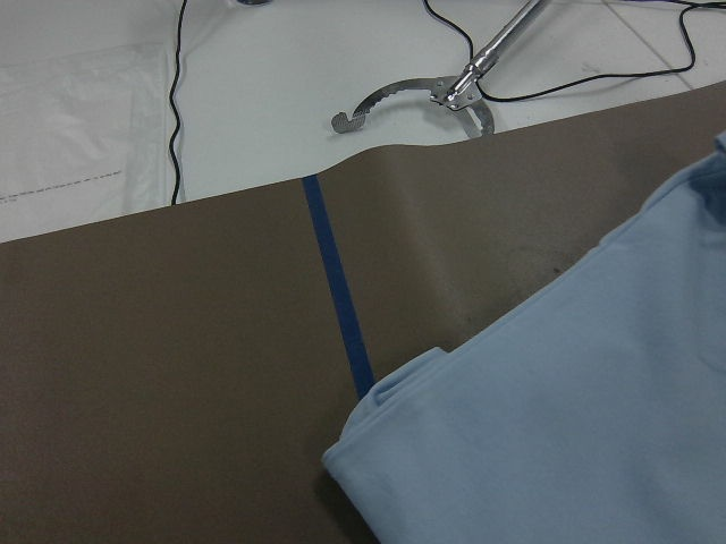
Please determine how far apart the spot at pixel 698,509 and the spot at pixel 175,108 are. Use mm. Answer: 564 mm
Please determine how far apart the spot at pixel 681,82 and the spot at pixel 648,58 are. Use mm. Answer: 48 mm
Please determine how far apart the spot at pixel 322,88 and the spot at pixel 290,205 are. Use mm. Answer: 287 mm
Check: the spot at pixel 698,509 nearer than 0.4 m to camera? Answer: Yes
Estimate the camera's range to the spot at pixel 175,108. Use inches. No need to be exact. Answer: 22 in
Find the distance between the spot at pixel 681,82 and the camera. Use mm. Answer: 551 mm
